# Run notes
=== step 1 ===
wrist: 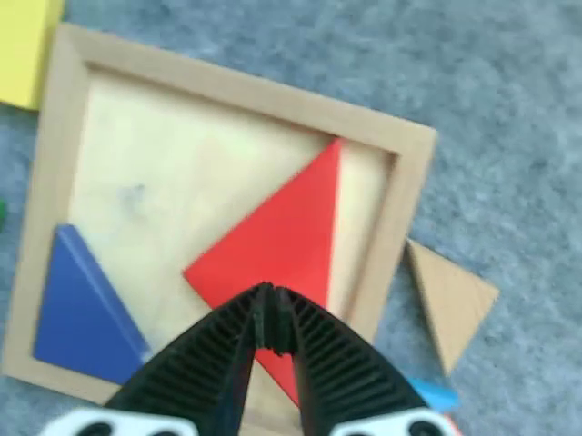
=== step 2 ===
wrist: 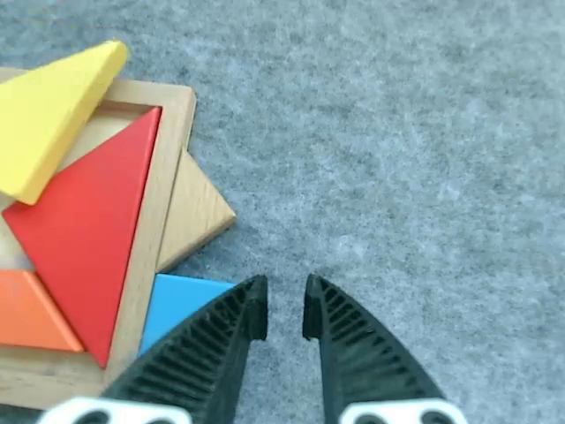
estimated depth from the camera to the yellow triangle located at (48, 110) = 14.0 cm.
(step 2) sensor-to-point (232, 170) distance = 15.6 cm.
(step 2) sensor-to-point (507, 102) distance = 16.4 cm.
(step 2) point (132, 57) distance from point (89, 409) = 14.4 cm.
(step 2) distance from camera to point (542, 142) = 15.9 cm.
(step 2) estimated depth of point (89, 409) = 7.0 cm.
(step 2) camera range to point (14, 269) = 13.5 cm.
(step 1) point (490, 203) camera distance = 13.6 cm.
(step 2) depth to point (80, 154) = 14.9 cm.
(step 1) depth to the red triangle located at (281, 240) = 13.1 cm.
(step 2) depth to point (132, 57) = 16.9 cm.
